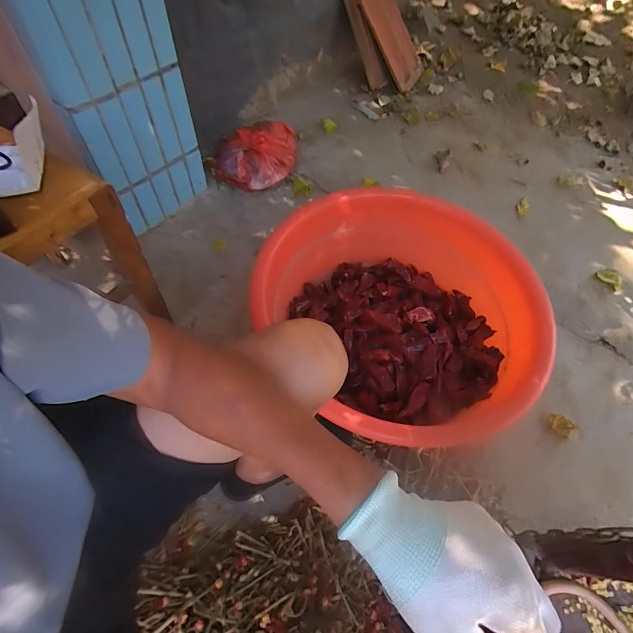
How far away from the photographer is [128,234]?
2.036 ft

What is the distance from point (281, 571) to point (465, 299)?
2.243 feet

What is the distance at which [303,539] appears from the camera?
62.9cm

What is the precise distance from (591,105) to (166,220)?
61.06 inches

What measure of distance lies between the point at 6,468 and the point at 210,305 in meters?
0.697

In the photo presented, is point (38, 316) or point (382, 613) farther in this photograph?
point (382, 613)

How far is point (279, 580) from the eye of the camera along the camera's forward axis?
0.587m

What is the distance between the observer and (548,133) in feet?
4.213

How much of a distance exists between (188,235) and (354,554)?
0.839m

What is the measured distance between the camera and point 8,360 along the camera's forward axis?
0.212 m

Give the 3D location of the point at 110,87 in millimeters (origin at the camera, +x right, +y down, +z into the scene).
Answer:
(-411, -457, 730)

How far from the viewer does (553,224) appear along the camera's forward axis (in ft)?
3.509

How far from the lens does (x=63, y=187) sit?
1.636 ft

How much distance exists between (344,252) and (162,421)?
0.648 meters

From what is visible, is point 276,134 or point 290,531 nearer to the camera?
point 290,531

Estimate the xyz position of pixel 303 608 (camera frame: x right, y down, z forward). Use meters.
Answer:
(-0.020, 0.440, 0.551)

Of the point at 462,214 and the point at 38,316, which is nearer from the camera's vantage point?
the point at 38,316

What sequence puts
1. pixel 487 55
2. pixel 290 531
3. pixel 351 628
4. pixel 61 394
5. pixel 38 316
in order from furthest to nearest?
pixel 487 55 > pixel 290 531 > pixel 351 628 > pixel 61 394 > pixel 38 316

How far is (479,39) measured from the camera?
58.25 inches

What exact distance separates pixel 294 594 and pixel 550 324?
24.93 inches

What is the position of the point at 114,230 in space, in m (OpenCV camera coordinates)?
(-0.325, -0.139, 0.590)

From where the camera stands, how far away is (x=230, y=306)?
3.050 ft

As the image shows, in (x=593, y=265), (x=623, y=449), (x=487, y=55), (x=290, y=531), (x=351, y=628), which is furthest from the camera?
(x=487, y=55)
